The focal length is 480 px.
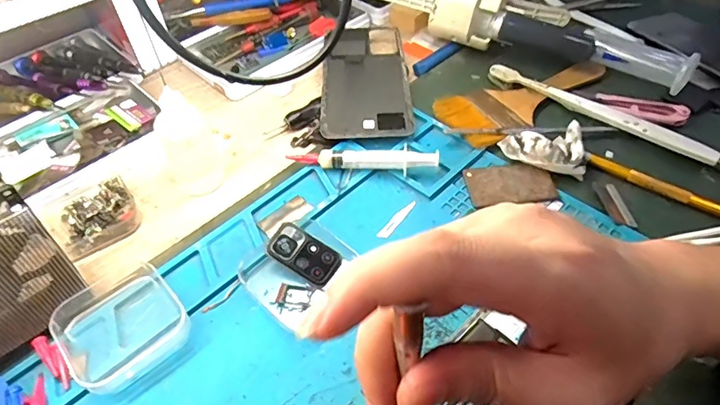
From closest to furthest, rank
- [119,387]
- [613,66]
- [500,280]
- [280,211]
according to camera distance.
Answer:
[500,280] < [119,387] < [280,211] < [613,66]

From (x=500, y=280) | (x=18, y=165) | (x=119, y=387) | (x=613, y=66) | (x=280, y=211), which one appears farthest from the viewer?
(x=613, y=66)

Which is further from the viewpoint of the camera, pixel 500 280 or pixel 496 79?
pixel 496 79

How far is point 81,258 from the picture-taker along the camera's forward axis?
1.074 feet

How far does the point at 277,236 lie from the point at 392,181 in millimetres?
99

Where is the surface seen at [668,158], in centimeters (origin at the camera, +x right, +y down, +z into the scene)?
(23.1, -3.3, 36.6)

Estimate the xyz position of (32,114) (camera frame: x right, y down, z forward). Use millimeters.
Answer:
(-280, -75, 412)

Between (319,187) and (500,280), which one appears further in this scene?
(319,187)

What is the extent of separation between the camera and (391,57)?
0.447 meters

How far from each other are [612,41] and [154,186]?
41.9 cm

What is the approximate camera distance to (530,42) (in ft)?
1.443

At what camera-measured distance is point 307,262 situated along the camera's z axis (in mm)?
305

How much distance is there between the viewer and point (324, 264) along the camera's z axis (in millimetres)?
307

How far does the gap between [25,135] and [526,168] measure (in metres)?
0.407

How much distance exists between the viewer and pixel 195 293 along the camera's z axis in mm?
297

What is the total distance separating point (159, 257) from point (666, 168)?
1.217 feet

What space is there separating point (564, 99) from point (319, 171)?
0.211 meters

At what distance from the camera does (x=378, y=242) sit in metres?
0.325

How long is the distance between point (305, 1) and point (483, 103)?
0.234 meters

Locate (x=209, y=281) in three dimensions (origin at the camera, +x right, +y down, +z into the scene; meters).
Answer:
(-0.094, 0.050, 0.304)

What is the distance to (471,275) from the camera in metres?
0.133

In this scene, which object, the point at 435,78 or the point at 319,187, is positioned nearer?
the point at 319,187

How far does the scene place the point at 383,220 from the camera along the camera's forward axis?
33.7cm
